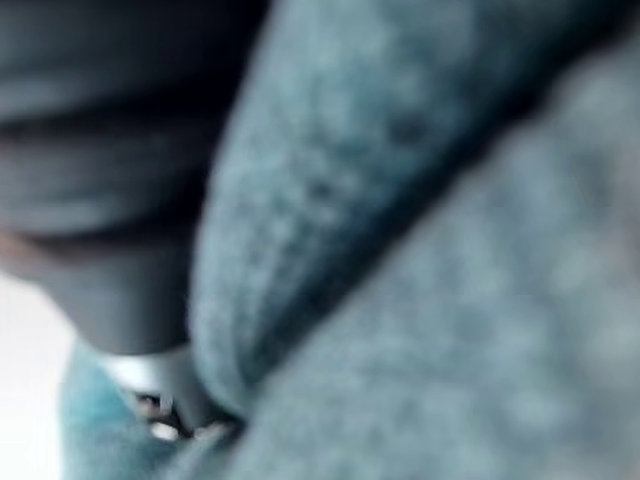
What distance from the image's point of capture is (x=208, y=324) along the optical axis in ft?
0.210

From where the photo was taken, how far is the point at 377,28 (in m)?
0.045

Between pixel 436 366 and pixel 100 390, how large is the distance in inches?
2.99

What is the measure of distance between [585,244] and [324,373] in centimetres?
3.4

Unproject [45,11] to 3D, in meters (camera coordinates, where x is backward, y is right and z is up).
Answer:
(-0.048, -0.032, 0.027)

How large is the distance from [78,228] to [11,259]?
0.013 metres

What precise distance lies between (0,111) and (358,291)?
0.175 feet

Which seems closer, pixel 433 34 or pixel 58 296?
pixel 433 34

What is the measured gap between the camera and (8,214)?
0.199 feet

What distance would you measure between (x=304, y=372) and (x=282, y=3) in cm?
4.7

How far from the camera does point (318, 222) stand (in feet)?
0.171

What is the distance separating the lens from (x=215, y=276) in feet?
0.195

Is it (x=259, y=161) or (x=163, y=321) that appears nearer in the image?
(x=259, y=161)

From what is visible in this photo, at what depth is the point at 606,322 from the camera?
0.048 metres

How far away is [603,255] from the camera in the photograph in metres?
0.050

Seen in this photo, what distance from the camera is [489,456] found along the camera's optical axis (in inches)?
1.93

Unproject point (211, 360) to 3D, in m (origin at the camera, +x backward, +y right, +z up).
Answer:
(-0.068, -0.019, -0.021)

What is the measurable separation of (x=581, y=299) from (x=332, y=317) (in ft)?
0.094

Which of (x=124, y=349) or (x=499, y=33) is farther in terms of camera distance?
(x=124, y=349)

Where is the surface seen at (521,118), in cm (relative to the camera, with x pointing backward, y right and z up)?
(-5.0, 2.2, 1.3)

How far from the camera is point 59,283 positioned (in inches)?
2.58
